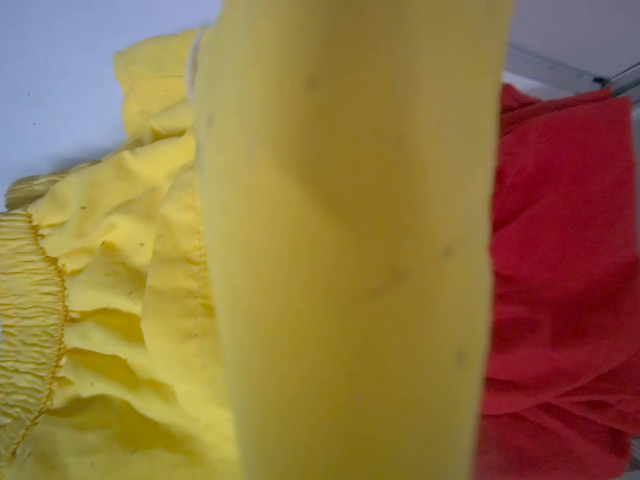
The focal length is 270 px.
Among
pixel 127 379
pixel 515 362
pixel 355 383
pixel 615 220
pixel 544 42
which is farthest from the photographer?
pixel 544 42

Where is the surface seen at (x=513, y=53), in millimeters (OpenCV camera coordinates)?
(215, -194, 287)

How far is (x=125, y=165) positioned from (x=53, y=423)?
0.138m

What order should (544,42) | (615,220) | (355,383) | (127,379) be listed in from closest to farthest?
(355,383) → (127,379) → (615,220) → (544,42)

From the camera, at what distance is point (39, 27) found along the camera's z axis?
0.198 m

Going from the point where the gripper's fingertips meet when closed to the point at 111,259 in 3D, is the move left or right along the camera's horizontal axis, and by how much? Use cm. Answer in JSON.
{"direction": "left", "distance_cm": 12.6}

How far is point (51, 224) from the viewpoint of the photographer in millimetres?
172

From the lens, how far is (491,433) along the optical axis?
0.672 feet

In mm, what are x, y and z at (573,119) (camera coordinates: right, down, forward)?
(219, -98, 221)

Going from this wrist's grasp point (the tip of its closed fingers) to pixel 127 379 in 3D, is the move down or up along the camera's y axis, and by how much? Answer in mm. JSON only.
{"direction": "down", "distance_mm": 23}

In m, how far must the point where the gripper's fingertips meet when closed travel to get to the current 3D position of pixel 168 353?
0.075

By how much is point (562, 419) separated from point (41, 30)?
0.485 metres

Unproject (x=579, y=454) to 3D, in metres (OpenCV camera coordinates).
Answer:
(0.214, 0.165, 0.214)

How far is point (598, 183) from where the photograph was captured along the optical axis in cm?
22.6

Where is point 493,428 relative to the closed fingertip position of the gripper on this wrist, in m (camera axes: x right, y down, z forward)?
(0.131, 0.088, 0.110)

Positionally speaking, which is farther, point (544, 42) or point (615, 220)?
point (544, 42)

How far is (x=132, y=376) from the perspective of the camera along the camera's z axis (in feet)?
0.506

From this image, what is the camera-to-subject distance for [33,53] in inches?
7.70

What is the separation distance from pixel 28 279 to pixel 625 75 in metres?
0.576

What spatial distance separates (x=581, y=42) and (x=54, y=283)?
0.500 metres

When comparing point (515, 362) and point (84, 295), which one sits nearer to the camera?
point (84, 295)

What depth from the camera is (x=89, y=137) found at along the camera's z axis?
0.196 metres

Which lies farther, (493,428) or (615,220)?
(615,220)

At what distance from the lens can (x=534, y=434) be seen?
0.683 ft

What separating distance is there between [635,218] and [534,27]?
0.205 meters

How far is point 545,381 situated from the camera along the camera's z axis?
0.190 meters

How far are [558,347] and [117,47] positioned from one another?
1.274ft
